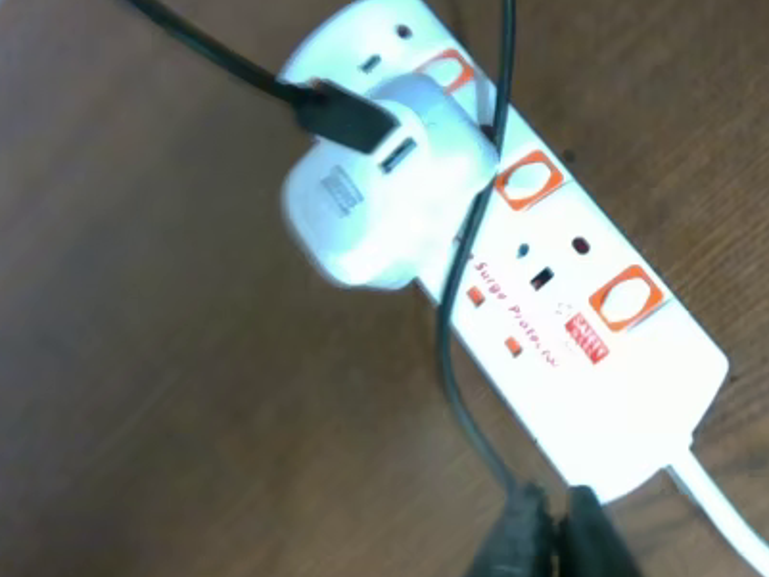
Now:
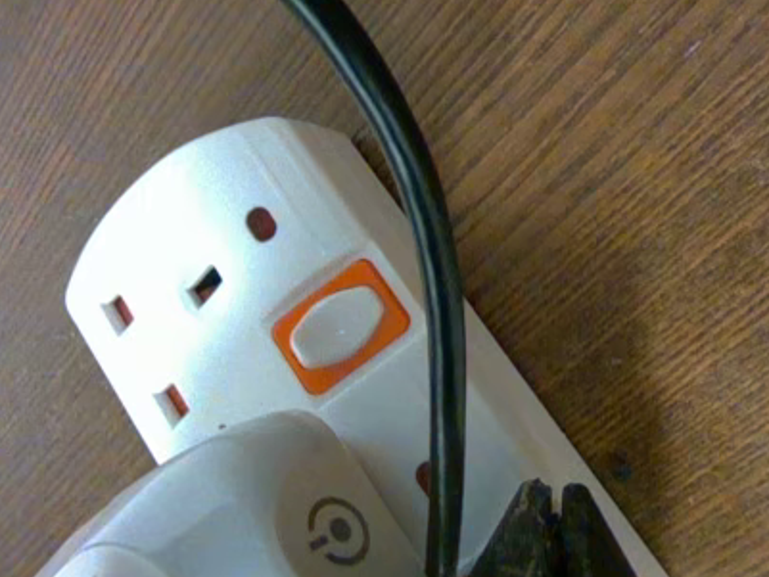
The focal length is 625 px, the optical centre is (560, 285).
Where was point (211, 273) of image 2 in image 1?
[374, 57]
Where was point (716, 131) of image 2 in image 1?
[609, 4]
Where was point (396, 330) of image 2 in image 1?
[466, 74]
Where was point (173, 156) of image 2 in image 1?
[354, 6]
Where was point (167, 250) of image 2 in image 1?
[349, 47]
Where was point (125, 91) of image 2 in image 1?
[289, 7]
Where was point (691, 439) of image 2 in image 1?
[600, 138]
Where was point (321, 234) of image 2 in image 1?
[429, 39]
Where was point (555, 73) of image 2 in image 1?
out of view
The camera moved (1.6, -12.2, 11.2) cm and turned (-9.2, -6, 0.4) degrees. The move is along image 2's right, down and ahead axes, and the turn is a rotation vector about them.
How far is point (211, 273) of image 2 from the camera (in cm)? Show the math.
In image 1: (374, 57)
Lens distortion: small
Without the rotation = (374, 57) rotated by (9.2, 6, -0.4) degrees = (430, -56)
Shift in y = -56 − 273 = -329 px
Pixels from centre = -56 − 285 = -341 px
Depth = (focal length × move down − pixels from centre × move ahead) ÷ shift = (625 × (-12.2) − (-341) × 11.2) ÷ (-329) = (-7625 − (-3819.2)) ÷ (-329) = -3805.8 ÷ (-329) = 11.6 cm
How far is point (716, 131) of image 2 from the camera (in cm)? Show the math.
In image 1: (609, 4)
Lens distortion: small
Without the rotation = (609, 4) rotated by (9.2, 6, -0.4) degrees = (681, -133)
Shift in y = -133 − 131 = -264 px
Pixels from centre = -133 − 285 = -418 px
Depth = (focal length × move down − pixels from centre × move ahead) ÷ shift = (625 × (-12.2) − (-418) × 11.2) ÷ (-264) = (-7625 − (-4681.6)) ÷ (-264) = -2943.4 ÷ (-264) = 11.1 cm
